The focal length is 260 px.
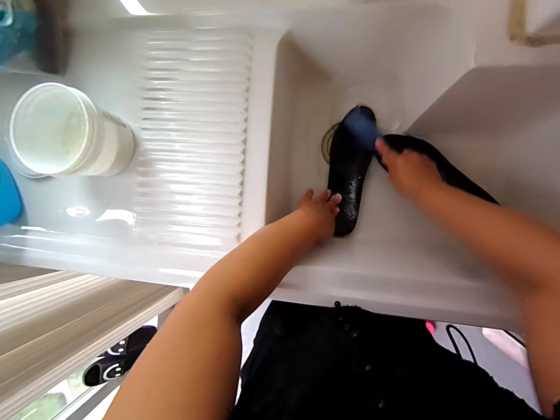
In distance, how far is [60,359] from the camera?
0.678 m

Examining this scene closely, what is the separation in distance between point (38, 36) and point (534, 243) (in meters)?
0.743

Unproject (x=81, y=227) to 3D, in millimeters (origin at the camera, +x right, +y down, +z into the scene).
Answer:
(-410, 37, 530)

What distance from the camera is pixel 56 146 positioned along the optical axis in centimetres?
40.3

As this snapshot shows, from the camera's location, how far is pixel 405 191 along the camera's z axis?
46.4 cm

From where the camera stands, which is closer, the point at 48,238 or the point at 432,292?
the point at 432,292

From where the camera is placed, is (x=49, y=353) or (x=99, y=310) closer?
(x=49, y=353)

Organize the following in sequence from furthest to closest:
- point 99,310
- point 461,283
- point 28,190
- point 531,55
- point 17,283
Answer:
point 99,310 → point 17,283 → point 28,190 → point 461,283 → point 531,55

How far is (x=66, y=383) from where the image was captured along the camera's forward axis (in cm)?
70.2

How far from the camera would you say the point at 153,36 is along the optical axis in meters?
0.465

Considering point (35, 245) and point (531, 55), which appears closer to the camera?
point (531, 55)

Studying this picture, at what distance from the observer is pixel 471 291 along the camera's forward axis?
0.357 metres

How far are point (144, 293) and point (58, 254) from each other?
45.1 centimetres

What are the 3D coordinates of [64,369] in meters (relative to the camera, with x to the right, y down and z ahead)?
(-0.581, 0.428, 0.691)

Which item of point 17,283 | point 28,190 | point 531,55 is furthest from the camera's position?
point 17,283

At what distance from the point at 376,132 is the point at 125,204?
531 mm

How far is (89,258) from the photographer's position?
1.813ft

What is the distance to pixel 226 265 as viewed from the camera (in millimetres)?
308

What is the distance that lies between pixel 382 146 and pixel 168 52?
0.434m

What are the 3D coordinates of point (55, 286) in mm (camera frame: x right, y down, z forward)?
(-576, 196, 657)

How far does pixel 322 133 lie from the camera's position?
57.7 centimetres

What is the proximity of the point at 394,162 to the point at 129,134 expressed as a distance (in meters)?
0.469
